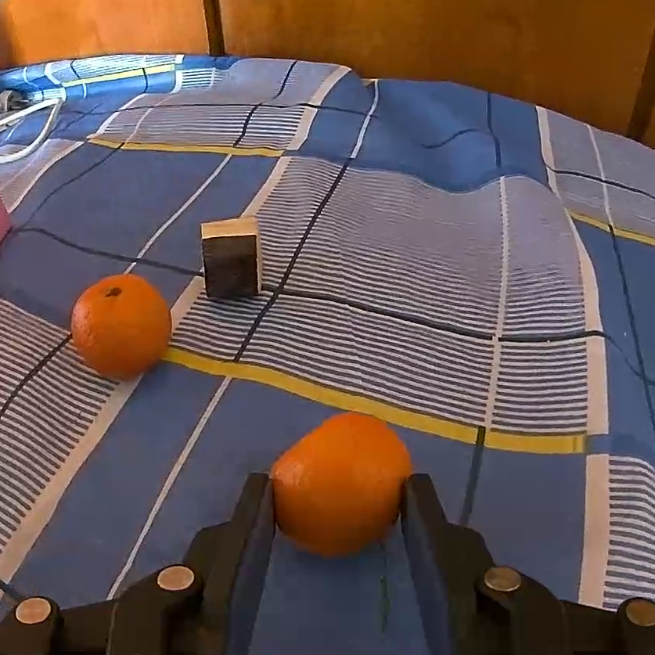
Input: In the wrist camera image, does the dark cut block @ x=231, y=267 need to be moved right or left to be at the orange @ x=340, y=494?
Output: right
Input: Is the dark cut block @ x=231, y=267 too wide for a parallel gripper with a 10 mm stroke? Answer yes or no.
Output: yes
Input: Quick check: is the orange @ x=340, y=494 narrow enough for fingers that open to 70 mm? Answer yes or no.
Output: yes
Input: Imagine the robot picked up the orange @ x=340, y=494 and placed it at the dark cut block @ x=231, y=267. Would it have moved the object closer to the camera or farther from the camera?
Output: farther
